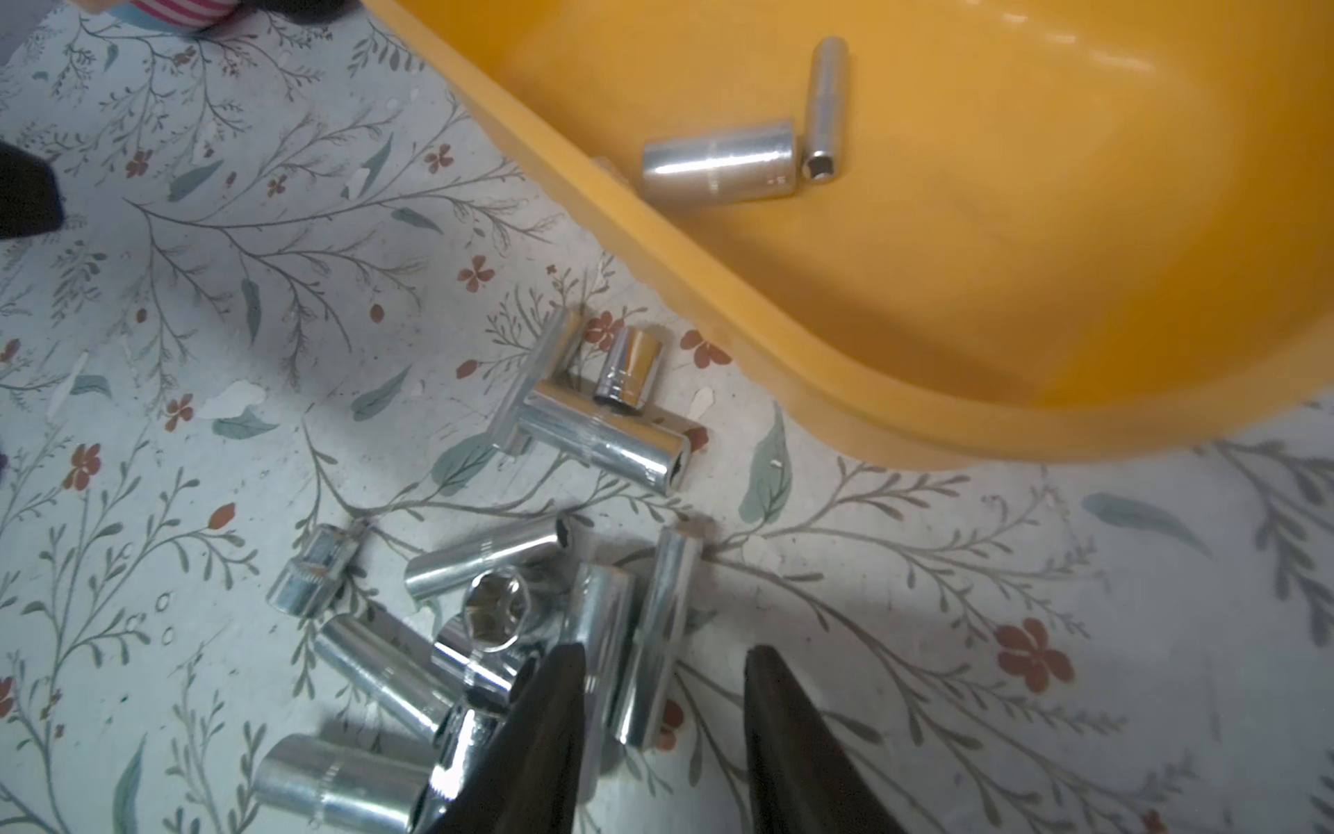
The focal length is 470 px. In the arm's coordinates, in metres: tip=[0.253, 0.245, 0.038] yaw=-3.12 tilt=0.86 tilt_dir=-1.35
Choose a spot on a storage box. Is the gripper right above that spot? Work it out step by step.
Storage box: pixel (759, 324)
Going straight down, the gripper lands at: (686, 660)
Gap right in the image ≈ 0.024 m
Gap up in the image ≈ 0.048 m
Image right, in the arm's axes = (cos(yaw), sin(yaw)) = (cos(-3.12), sin(-3.12)) = (-1.000, -0.022)
Image up, in the arm's axes = (-sin(yaw), cos(yaw)) = (0.022, -1.000)
Move = gap right × image right + gap up × image up = 0.024 × (-1.000, -0.022) + 0.048 × (0.022, -1.000) = (-0.023, -0.049) m
Target = tip + move = (0.253, 0.245) + (-0.023, -0.049) = (0.230, 0.196) m
Length of the move = √((-0.023)² + (-0.049)²) = 0.054 m
Lined up (within 0.02 m)? 0.054 ≥ 0.02, so no
